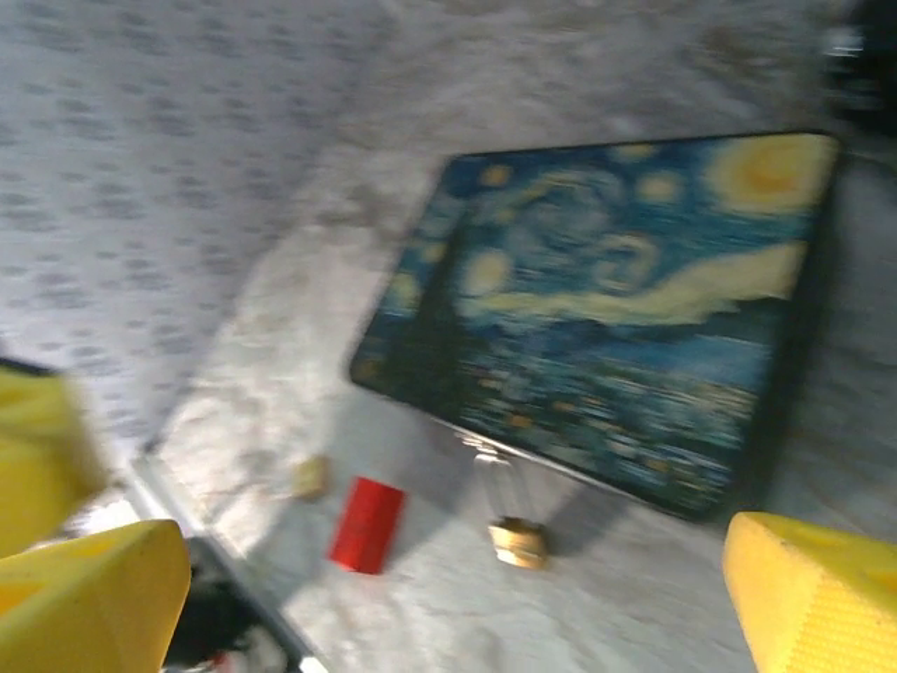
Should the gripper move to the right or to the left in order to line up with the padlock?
Right.
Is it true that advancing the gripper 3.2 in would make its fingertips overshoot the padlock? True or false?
False.
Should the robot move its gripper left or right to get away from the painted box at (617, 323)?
Left.
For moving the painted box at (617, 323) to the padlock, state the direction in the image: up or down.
Down.
